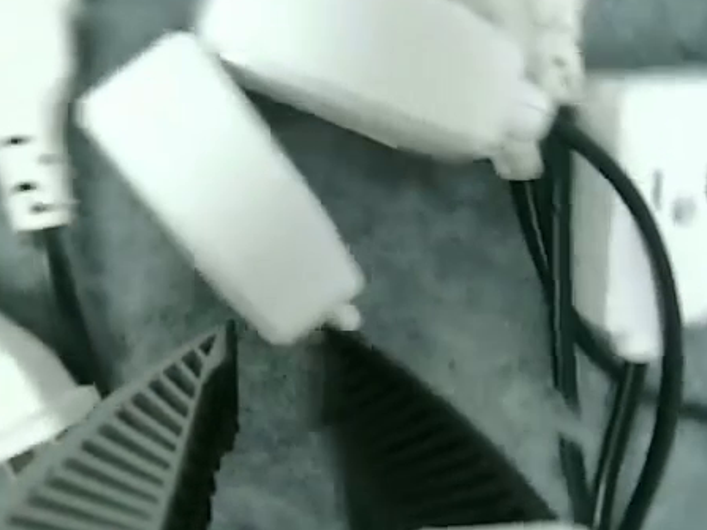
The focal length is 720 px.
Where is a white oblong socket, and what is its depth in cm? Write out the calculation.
Pixel: (219, 190)
Edge pixels: (126, 65), (331, 322)
Size in the image = √((331 - 126)² + (322 - 65)²) = 329 px
Physical size ≈ 4.7 cm
Distance from the camera = focal length · physical size / size in the image = 720 · 4.7 / 329 = 10.3 cm
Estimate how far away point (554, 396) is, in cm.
12.9
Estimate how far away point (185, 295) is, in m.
0.12
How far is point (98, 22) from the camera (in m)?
0.10
